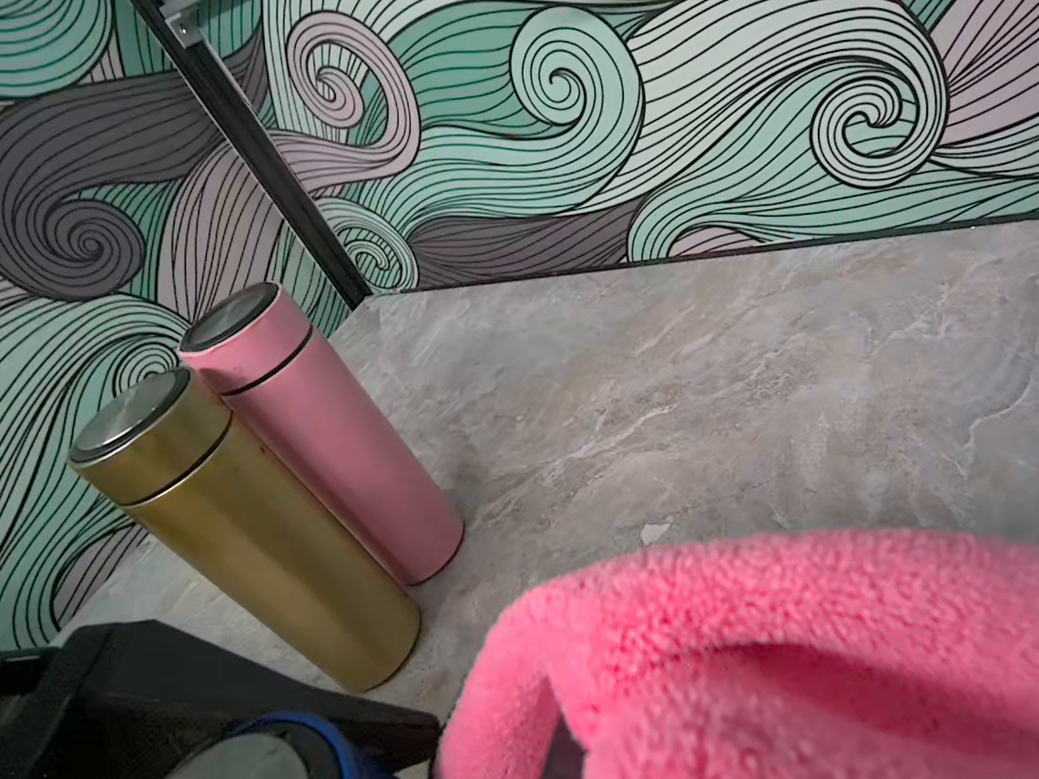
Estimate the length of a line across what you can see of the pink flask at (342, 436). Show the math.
True size: about 22.5 cm
Opposite edges: (214, 306), (454, 551)
Apparent size = sqrt((454 - 214)^2 + (551 - 306)^2) = 343 px
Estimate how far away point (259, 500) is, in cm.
33.1
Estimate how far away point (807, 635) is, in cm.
7.4
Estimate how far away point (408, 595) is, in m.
0.429
